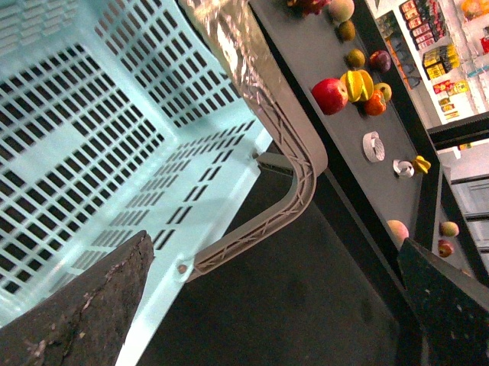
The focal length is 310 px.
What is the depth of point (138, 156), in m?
0.430
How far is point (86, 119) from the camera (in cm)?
38.9
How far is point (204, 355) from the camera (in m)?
0.444
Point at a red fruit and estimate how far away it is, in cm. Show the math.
Pixel: (330, 93)
Edge pixels: (323, 80), (340, 109)
Apparent size = √((340 - 323)² + (109 - 80)²) = 34 px
Physical size ≈ 9.3 cm
Depth = focal length · physical size / apparent size = 310 · 9.3 / 34 = 84.8 cm
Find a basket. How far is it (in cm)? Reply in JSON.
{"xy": [130, 133], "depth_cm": 42.7}
